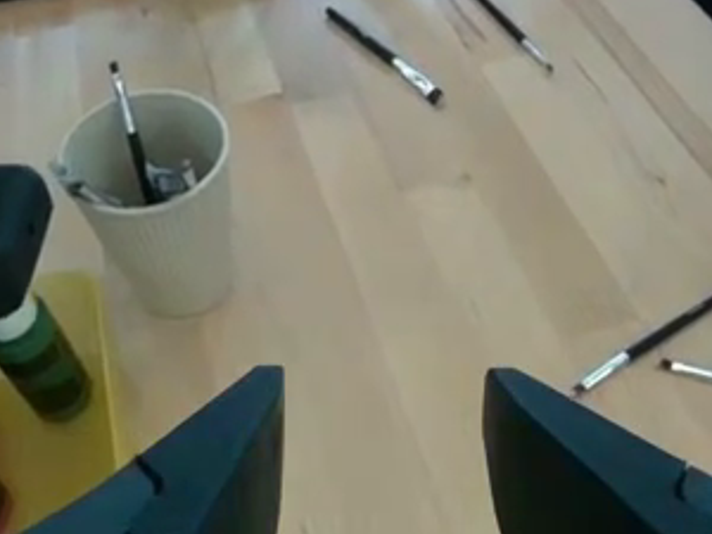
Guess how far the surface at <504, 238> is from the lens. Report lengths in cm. about 46.8cm
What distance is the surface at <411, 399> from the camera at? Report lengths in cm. about 40.4cm
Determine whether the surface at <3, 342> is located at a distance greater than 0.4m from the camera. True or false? false
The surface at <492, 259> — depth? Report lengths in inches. about 18.0in
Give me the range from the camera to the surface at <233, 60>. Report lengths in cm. about 57.1cm
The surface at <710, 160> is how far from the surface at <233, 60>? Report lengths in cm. about 33.7cm
